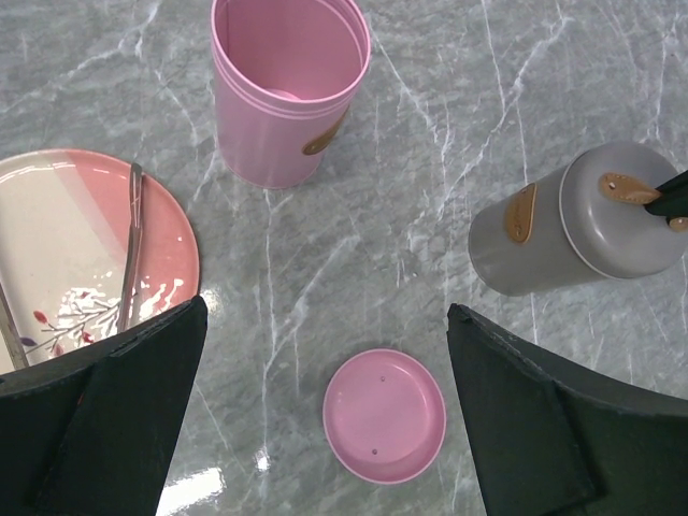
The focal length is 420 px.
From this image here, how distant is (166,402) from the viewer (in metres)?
0.12

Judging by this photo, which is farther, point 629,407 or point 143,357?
point 143,357

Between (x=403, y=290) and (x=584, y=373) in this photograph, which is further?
(x=403, y=290)

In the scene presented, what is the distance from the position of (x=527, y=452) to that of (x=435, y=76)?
47.8cm

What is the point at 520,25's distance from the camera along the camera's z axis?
1.750 ft

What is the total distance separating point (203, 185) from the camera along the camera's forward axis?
0.39m

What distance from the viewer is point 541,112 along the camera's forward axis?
51.4 centimetres

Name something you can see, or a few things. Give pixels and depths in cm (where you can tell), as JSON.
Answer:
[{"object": "open pink container", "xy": [288, 91]}, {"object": "pink-and-cream plate", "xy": [65, 237], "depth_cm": 34.8}]

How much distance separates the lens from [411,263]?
0.43 meters

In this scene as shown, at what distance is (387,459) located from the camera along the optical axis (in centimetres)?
37.1

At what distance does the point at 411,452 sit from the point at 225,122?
12.82 inches

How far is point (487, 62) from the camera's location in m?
0.51

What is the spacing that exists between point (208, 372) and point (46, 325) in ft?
0.43

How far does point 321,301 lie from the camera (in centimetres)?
40.2

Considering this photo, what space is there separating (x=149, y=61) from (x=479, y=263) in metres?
0.39

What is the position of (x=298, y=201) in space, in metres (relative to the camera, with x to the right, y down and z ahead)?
(-0.043, -0.058, 0.414)

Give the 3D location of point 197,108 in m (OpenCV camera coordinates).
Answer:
(-0.141, -0.148, 0.406)

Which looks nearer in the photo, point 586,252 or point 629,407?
point 629,407
